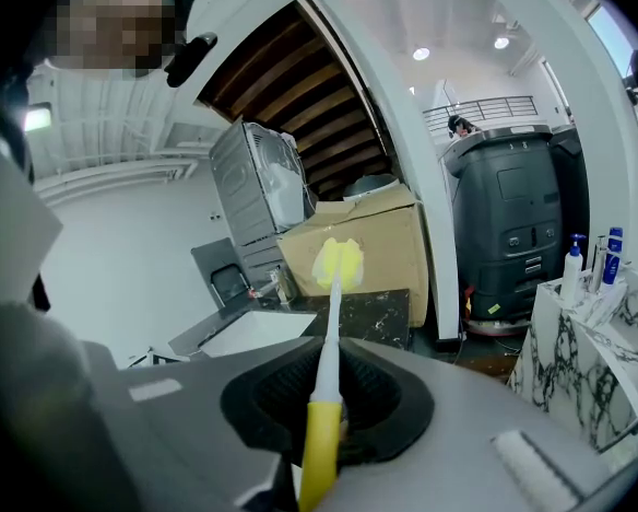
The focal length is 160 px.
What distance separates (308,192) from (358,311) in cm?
107.8

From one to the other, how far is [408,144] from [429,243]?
39.7 cm

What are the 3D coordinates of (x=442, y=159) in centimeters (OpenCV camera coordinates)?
(63.2, -50.6, 64.4)

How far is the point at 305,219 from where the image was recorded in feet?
3.87

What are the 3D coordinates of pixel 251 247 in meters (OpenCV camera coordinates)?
(-0.494, -0.060, 1.173)

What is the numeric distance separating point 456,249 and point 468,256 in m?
0.09

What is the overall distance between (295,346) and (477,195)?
2.896 feet

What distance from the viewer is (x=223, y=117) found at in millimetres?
1329

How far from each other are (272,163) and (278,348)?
120.5cm

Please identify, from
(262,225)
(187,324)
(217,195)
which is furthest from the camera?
(217,195)

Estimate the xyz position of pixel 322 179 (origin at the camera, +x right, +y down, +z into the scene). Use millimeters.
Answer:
(48, -1166, 2393)

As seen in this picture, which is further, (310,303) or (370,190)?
(370,190)

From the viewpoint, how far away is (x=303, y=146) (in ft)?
5.95

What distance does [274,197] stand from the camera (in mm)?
999

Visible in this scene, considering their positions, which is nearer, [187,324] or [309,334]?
[309,334]

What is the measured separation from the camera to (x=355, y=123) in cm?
145.5

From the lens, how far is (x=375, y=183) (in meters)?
1.22

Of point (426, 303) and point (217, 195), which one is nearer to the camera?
point (426, 303)

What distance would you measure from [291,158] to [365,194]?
66.2 cm

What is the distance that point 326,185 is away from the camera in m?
2.56

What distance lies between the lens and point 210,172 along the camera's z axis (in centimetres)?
245.1

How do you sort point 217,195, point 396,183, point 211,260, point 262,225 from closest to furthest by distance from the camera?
1. point 262,225
2. point 396,183
3. point 211,260
4. point 217,195

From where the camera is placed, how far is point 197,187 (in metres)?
2.26
